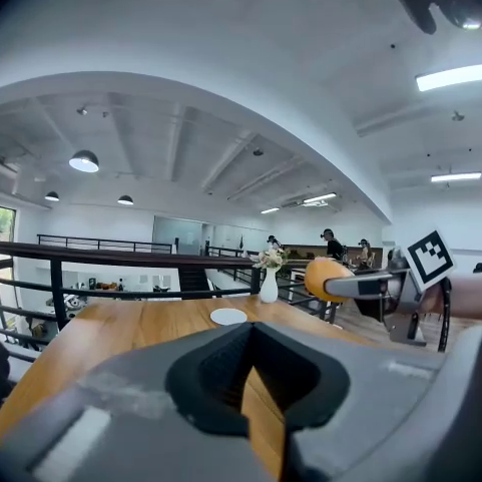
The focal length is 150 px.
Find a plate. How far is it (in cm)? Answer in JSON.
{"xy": [228, 316], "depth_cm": 63.4}
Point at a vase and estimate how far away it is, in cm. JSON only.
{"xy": [270, 283], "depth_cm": 89.0}
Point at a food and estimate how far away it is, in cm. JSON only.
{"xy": [319, 277], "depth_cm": 22.7}
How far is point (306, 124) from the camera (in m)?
1.429
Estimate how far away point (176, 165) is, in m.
4.631
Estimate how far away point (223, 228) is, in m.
5.988
